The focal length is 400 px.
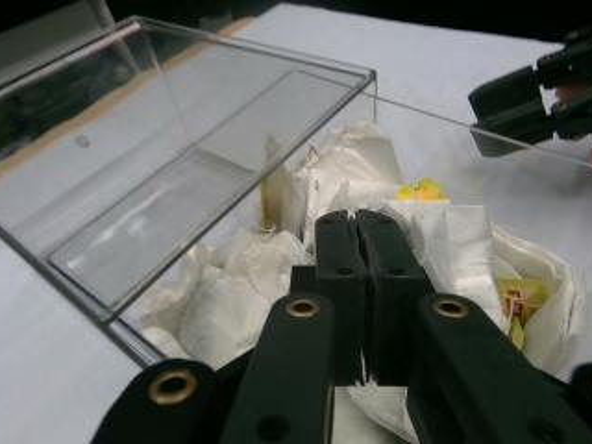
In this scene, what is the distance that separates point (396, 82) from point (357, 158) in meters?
0.214

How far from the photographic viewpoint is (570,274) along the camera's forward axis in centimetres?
14.6

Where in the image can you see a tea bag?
[383,393]

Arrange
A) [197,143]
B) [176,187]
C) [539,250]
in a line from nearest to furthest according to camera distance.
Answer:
[539,250] < [176,187] < [197,143]

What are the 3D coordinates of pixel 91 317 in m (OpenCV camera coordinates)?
(-0.061, 0.028, 0.121)

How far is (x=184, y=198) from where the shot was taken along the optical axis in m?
0.312

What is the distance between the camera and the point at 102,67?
270 mm

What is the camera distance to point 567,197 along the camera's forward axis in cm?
26.0

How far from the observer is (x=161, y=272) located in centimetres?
13.0

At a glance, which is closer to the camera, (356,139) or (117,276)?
(356,139)

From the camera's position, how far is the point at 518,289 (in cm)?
16.5

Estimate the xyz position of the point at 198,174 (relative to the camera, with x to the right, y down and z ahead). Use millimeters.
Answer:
(-78, -38, 328)

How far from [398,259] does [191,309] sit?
0.124 m

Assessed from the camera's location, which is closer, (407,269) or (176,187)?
(407,269)

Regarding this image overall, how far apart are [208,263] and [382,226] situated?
0.109 meters

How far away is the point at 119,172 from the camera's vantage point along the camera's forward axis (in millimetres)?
316

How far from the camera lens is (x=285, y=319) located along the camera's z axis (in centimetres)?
6.9
